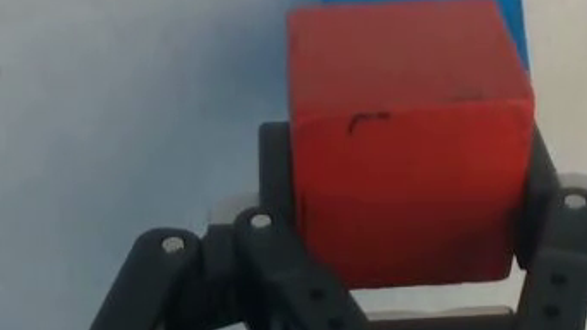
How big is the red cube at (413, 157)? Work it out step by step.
Physical size: about 5.8 cm
Endpoints: (405, 3), (421, 282)
Size in the image = sqrt((421 - 405)^2 + (282 - 3)^2) = 279 px
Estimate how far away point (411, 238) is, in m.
0.201
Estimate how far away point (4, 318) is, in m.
0.382
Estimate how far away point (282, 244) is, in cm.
17.0
